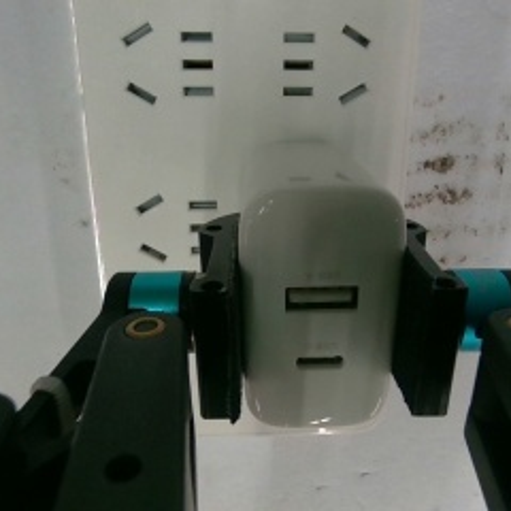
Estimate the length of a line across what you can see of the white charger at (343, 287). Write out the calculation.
Physical size ~ 3.1 cm
Edge pixels: (243, 287), (397, 287)
Apparent size = 397 - 243 = 154 px
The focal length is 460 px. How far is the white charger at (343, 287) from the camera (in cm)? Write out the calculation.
Depth = focal length * physical size / apparent size = 460 * 3.1 / 154 = 9.3 cm
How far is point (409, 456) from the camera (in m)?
0.183
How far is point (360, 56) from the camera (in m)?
0.117
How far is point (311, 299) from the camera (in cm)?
9.3
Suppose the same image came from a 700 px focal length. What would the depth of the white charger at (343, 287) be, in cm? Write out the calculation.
Depth = focal length * physical size / apparent size = 700 * 3.1 / 154 = 14.1 cm
